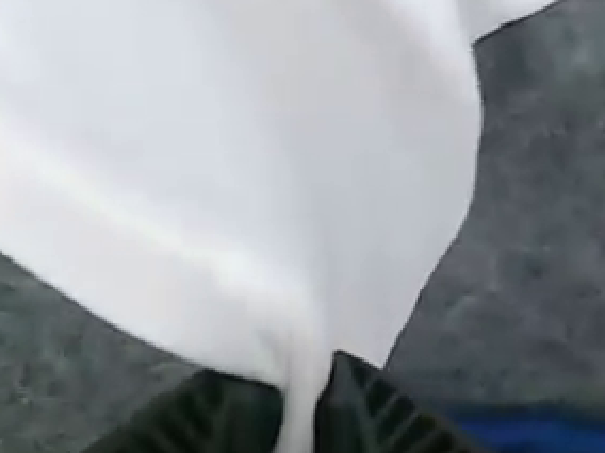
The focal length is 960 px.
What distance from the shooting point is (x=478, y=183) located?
242 millimetres

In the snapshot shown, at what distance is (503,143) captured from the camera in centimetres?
23.9

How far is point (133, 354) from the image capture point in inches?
9.64

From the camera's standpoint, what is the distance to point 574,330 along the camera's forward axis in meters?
0.26

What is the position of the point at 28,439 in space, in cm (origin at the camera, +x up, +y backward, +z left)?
(-5.4, -24.8, 6.9)

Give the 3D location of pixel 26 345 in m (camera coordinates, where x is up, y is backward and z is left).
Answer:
(-0.029, -0.240, 0.067)

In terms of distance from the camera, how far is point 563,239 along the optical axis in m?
0.25

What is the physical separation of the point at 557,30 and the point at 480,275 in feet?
0.22

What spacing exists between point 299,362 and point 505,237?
124 mm

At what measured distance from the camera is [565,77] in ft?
0.77

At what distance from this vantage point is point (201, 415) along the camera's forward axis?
0.387 ft

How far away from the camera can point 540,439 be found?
257 millimetres

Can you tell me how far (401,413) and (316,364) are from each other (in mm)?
21

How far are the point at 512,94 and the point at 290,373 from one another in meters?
0.12

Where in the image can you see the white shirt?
[137, 32]
